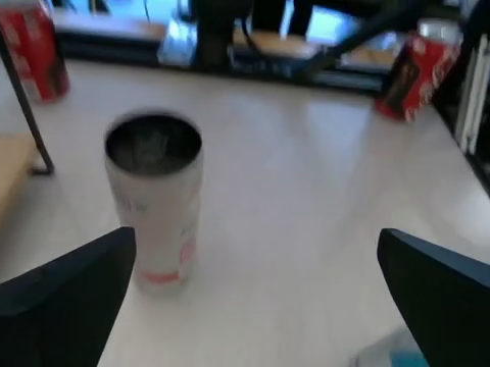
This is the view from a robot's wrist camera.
I'm wondering whether the red Coke can at pixel (427, 59) is less wide than 6 inches.

yes

How far is the red Coke can at pixel (427, 59) from me, looking through this camera in inches? Roughly is fine.

16 inches

